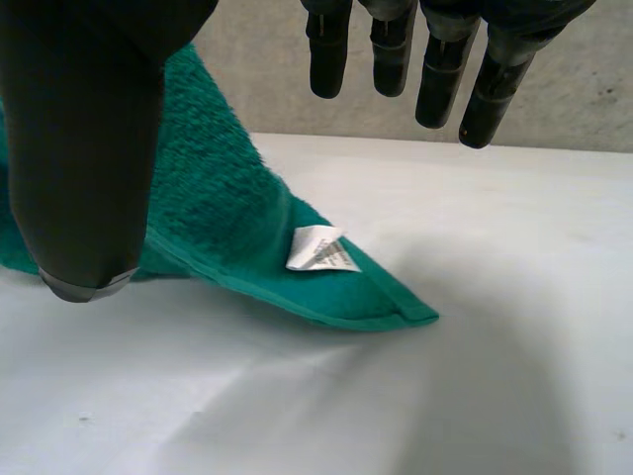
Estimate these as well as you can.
depth reading for the point at (366, 70) ... 66.5 centimeters.
depth reading for the point at (379, 218) ... 32.0 centimeters.
depth reading for the point at (339, 393) ... 15.2 centimeters.
